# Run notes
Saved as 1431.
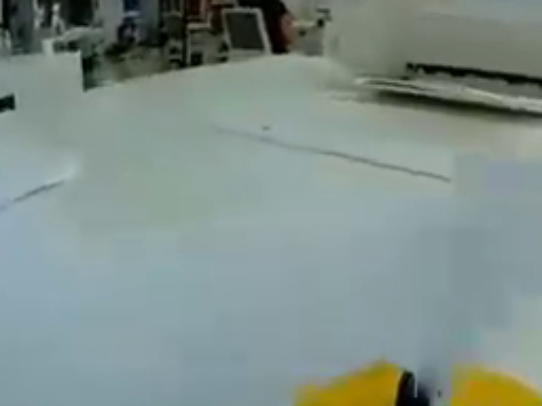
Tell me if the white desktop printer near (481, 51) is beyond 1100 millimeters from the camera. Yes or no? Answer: No.
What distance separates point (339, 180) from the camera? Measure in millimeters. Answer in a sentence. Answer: The distance between the camera and point (339, 180) comes out to 310 millimeters.
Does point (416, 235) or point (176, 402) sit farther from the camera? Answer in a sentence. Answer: Of point (416, 235) and point (176, 402), the more distant from the viewpoint is point (416, 235).
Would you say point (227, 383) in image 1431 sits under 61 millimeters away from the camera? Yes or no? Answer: No.
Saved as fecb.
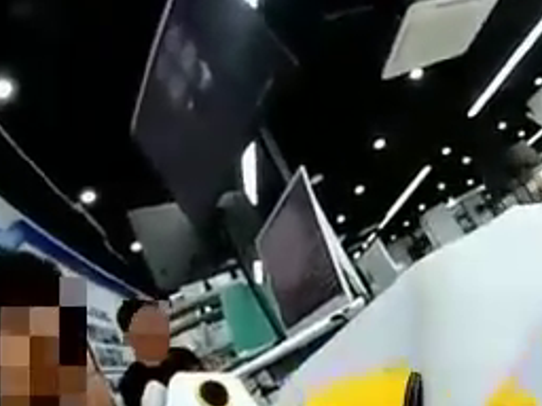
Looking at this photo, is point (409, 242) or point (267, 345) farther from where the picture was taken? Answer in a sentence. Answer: Between point (267, 345) and point (409, 242), the one that lies farther from the camera is point (409, 242).
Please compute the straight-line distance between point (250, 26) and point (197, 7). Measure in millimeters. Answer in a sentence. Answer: Point (250, 26) and point (197, 7) sit about 158 millimeters from each other.
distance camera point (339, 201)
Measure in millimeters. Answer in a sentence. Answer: As far as I can tell, point (339, 201) is 5633 millimeters from the camera.
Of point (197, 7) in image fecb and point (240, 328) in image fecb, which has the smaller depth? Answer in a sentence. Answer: Comparing point (197, 7) in image fecb and point (240, 328) in image fecb, the smaller distance from the camera belongs to point (197, 7) in image fecb.
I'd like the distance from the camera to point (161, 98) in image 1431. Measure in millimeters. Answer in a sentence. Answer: The distance between the lens and point (161, 98) in image 1431 is 649 millimeters.
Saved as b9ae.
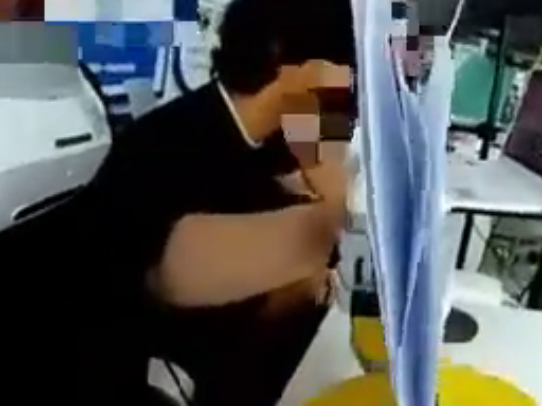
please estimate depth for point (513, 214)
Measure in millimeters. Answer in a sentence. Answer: As far as I can tell, point (513, 214) is 632 millimeters from the camera.
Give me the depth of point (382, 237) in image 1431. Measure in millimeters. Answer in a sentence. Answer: The estimated depth of point (382, 237) in image 1431 from the camera is 230 millimeters.
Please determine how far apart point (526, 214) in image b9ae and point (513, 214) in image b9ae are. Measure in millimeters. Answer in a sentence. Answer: A straight line from point (526, 214) in image b9ae to point (513, 214) in image b9ae would be 23 millimeters long.
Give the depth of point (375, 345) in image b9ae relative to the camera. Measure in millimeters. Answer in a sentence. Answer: The distance from the camera to point (375, 345) in image b9ae is 260 millimeters.
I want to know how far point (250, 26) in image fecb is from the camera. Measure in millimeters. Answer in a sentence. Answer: The range from the camera to point (250, 26) in image fecb is 721 millimeters.
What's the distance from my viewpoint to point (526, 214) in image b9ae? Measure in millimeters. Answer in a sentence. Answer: The z-distance from the camera to point (526, 214) in image b9ae is 629 millimeters.
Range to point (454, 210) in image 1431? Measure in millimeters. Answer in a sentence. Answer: Seen from the camera, point (454, 210) in image 1431 lies at a depth of 251 millimeters.
